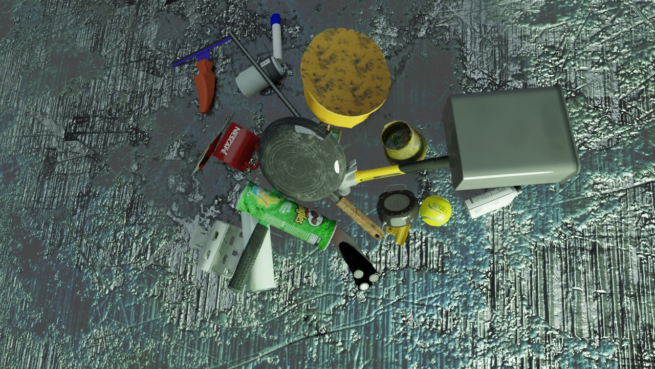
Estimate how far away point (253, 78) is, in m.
1.18
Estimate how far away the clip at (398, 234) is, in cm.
103.6
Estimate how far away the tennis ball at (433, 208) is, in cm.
100.1
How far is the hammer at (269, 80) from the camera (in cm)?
116.9
